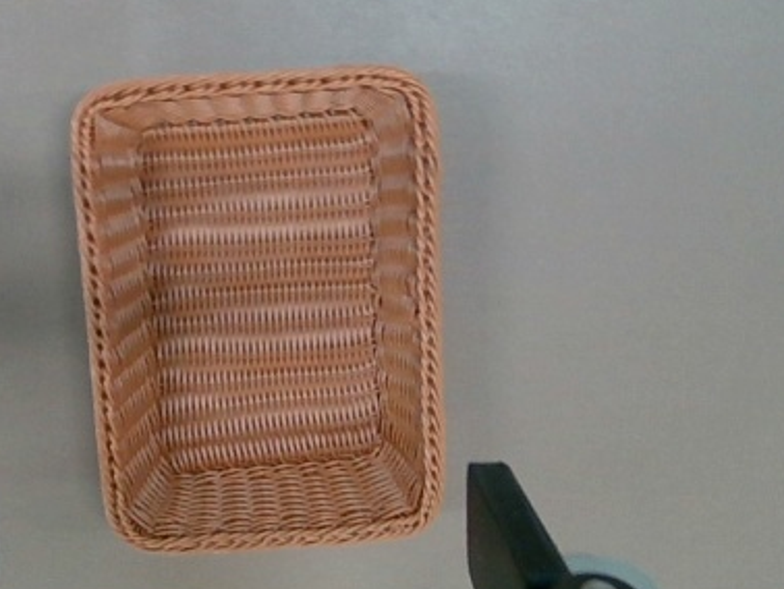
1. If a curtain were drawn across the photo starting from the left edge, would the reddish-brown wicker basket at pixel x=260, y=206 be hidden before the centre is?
Yes.
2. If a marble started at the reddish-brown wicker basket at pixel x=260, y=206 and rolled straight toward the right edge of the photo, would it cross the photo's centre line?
Yes.
